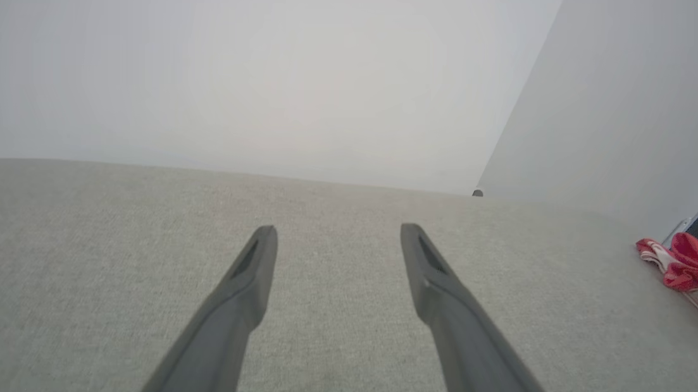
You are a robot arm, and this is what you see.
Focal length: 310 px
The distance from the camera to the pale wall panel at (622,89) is 0.717 m.
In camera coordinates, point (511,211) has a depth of 0.460 m.
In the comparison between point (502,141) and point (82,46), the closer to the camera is point (82,46).
